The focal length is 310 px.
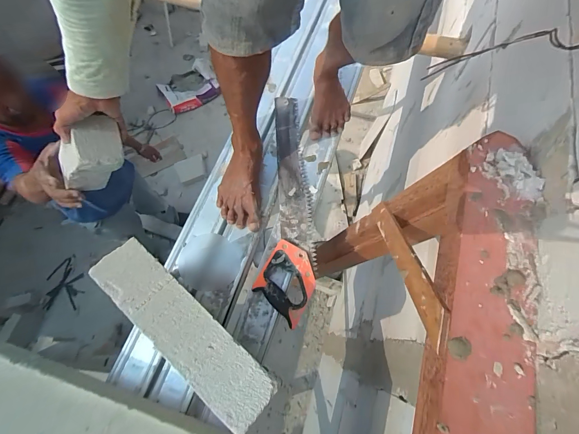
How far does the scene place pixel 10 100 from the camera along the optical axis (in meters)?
1.00

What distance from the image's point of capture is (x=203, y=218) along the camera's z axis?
0.70 m

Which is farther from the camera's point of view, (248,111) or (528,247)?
(248,111)

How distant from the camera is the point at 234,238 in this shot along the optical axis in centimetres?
68.7

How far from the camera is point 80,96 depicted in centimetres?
50.2

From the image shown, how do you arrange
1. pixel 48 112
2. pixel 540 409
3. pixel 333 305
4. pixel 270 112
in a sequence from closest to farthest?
1. pixel 540 409
2. pixel 270 112
3. pixel 48 112
4. pixel 333 305

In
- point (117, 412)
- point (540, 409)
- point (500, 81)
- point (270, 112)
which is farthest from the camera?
point (270, 112)

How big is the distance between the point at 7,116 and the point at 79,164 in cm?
73.7

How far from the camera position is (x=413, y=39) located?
474 mm

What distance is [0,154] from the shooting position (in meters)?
1.02

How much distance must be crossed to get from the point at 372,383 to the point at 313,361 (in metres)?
1.47

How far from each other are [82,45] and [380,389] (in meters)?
0.93

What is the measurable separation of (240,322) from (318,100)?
1.804 ft

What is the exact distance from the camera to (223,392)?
1.292 ft

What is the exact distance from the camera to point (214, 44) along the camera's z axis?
413 millimetres

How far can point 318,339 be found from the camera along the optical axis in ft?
7.50

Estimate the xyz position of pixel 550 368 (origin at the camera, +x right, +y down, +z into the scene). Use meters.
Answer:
(0.265, 0.154, 0.316)

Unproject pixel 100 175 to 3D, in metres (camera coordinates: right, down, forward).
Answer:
(-0.415, -0.090, 0.685)

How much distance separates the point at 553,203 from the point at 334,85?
54.0 centimetres

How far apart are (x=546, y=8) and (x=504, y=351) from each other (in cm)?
57.9

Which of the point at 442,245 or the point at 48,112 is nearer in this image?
the point at 442,245

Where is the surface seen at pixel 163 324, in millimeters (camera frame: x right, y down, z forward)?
(-170, 144, 420)
